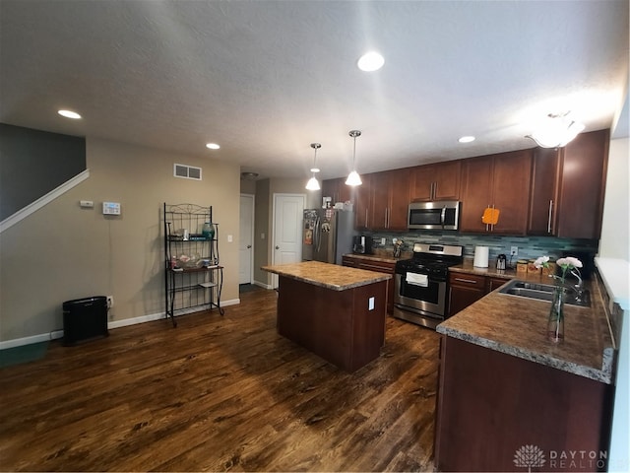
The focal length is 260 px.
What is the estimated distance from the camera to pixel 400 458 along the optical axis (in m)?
1.59

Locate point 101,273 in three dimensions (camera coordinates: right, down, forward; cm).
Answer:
(-270, 47, 328)

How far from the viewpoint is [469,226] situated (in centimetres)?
357

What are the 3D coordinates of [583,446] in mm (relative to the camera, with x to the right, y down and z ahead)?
(1153, 903, 1111)

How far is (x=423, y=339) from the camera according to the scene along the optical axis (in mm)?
3260

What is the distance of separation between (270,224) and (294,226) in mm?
525

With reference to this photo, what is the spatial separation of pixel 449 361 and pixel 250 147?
10.2 ft

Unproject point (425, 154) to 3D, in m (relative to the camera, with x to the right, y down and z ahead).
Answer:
(1.49, -1.11, 3.49)

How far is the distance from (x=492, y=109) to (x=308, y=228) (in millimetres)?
3602

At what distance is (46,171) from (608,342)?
18.2 ft

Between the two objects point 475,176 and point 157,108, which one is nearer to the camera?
point 157,108

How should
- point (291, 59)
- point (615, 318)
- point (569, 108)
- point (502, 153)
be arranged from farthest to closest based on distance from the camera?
1. point (502, 153)
2. point (569, 108)
3. point (291, 59)
4. point (615, 318)

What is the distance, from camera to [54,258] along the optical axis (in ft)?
9.89

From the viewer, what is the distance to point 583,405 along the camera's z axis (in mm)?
1106

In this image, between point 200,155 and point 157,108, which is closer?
point 157,108

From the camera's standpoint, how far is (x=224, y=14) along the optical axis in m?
1.25

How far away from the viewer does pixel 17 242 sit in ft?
9.25

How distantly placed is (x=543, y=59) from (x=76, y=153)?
515cm

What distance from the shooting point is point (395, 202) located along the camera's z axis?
4.38 metres

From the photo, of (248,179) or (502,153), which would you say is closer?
(502,153)

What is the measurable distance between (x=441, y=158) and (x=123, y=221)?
441cm

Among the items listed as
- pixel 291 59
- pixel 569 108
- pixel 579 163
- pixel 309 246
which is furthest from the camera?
pixel 309 246

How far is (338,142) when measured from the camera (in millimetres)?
3107
